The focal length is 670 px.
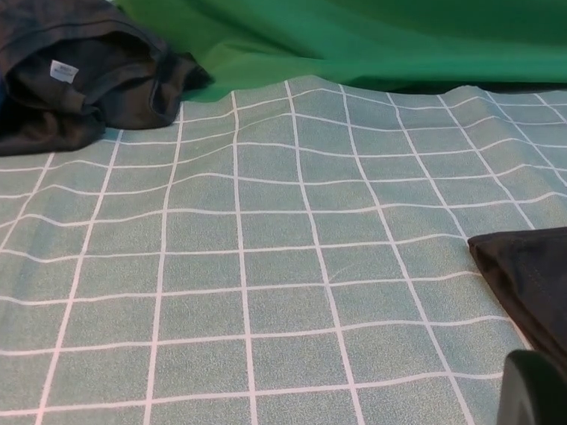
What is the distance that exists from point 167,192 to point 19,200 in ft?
0.325

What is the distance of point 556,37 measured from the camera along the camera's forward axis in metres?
0.627

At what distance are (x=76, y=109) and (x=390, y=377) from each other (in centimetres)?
33.1

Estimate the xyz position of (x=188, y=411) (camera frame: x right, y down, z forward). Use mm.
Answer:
(-43, 91, 306)

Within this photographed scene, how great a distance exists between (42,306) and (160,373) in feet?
0.284

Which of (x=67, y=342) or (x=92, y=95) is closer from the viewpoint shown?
(x=67, y=342)

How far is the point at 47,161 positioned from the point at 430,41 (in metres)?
0.349

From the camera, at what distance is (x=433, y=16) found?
24.19 inches

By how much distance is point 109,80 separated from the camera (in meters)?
0.552

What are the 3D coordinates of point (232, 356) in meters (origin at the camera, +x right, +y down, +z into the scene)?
(-0.025, 0.072, 0.335)

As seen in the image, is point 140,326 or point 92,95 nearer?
point 140,326

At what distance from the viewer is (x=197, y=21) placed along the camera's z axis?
0.608m

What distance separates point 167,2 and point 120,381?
0.384 meters

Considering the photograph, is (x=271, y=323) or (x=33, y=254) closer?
(x=271, y=323)

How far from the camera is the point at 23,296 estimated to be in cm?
37.6

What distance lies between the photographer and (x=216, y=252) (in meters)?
0.409

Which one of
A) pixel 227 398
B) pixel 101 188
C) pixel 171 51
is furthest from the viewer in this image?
pixel 171 51

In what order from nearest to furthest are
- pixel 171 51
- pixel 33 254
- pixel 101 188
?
pixel 33 254
pixel 101 188
pixel 171 51

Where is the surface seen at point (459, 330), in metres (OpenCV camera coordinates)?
(0.093, 0.062, 0.350)

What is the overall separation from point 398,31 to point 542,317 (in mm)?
349

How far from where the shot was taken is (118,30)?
55.2cm

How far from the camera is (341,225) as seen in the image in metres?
0.431

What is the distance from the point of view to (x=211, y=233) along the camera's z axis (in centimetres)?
42.7
